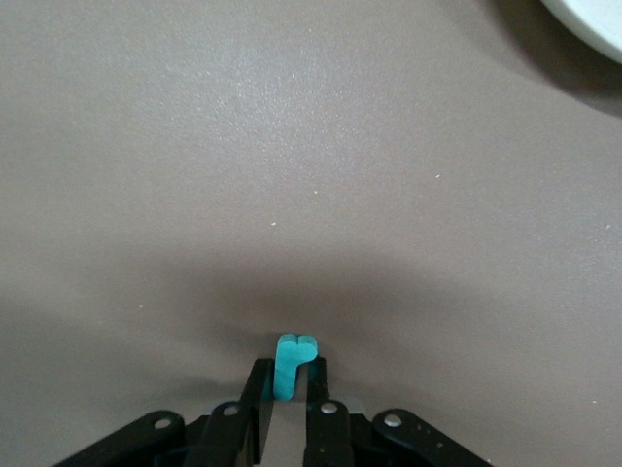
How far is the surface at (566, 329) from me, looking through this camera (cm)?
16.1 centimetres, roughly.
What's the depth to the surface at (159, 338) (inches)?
About 6.0 inches from the camera.
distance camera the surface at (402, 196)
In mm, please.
151 millimetres.
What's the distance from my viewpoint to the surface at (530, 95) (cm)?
I'd say 15.0 centimetres.
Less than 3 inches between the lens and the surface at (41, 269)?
nope
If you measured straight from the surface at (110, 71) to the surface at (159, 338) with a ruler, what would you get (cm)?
They're about 10.5 centimetres apart.
